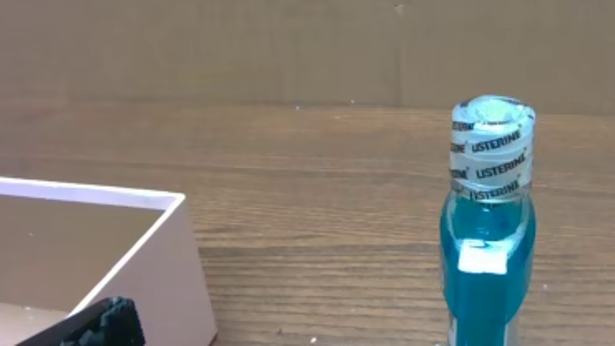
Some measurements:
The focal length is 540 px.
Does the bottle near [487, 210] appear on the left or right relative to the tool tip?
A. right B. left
A
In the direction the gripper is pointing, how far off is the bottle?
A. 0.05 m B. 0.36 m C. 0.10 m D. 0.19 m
C
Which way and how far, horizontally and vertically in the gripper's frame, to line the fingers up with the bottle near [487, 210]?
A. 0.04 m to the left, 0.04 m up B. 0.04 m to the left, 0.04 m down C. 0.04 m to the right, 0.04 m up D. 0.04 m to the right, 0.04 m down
D
